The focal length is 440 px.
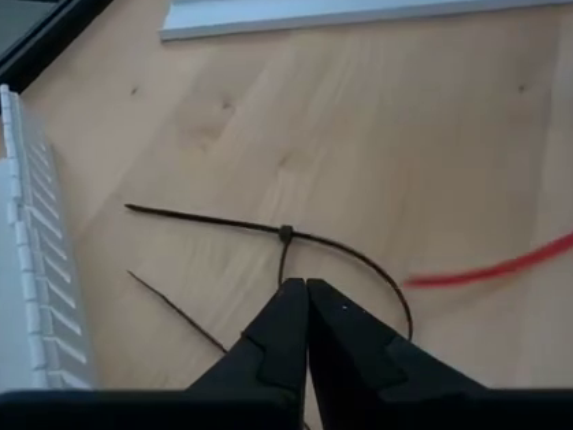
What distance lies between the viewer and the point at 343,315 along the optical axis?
0.274 ft

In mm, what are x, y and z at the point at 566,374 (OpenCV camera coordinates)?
(106, 61, 170)

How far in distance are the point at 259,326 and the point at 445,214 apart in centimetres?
16.3

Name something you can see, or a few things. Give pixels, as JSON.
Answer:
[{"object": "looped black zip tie", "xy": [368, 267]}]

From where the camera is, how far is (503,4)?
30.4 cm

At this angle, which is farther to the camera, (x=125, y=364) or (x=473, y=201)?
(x=473, y=201)

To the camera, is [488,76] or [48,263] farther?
[488,76]

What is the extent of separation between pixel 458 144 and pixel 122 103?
8.45 inches

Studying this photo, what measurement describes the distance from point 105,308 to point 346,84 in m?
0.19

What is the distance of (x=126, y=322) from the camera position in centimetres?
20.0

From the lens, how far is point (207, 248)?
0.723ft

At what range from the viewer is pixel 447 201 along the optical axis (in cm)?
22.1

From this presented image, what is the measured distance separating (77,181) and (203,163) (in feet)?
0.25

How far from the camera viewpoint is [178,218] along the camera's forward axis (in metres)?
0.23

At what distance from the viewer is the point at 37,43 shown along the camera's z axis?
1.081 feet

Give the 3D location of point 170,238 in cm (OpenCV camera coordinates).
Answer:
(-6.0, 1.2, 22.6)

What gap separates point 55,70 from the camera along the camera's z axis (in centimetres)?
33.1

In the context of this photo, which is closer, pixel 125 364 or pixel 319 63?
pixel 125 364
